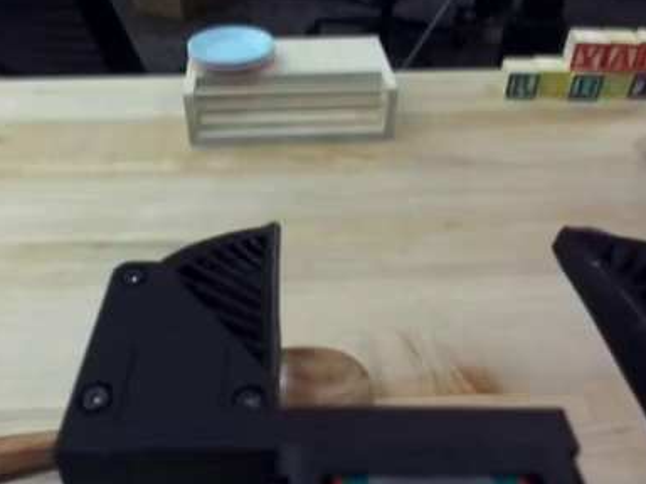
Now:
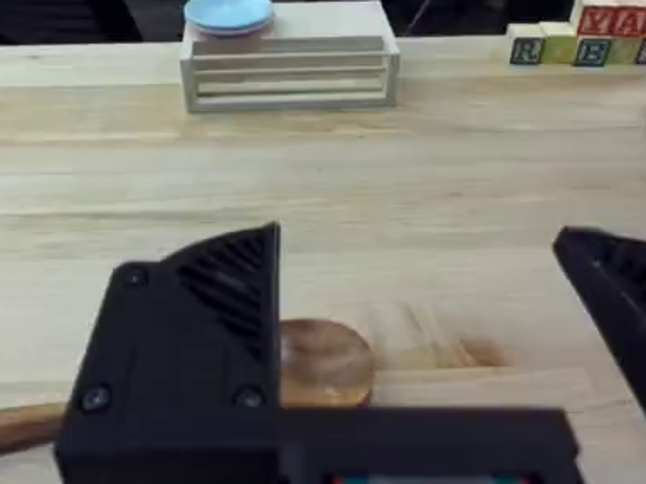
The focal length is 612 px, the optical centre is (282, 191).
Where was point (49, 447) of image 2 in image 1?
[51, 474]
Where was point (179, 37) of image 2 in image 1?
[181, 71]
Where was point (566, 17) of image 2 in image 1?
[559, 53]
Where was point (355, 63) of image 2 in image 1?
[354, 97]
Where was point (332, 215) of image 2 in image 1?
[331, 245]
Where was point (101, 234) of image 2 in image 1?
[104, 263]
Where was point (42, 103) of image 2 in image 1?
[48, 135]
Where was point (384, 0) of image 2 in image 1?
[382, 34]
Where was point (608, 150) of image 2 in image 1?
[602, 181]
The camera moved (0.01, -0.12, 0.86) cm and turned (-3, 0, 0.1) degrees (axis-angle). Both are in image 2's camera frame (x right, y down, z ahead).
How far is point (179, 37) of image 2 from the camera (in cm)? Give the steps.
Match in image 1: (181, 71)
Lens distortion: small
Without the rotation = (181, 71) rotated by (3, 0, -0.1) degrees = (180, 38)
Shift in x = 180 − 179 = 1 px, too small to triangulate
Estimated depth ≈ 268.4 cm
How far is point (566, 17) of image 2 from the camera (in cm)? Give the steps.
Match in image 1: (559, 53)
Lens distortion: small
Without the rotation = (559, 53) rotated by (3, 0, -0.1) degrees = (562, 18)
Shift in x = 562 − 566 = -4 px, too small to triangulate
Estimated depth ≈ 164.7 cm
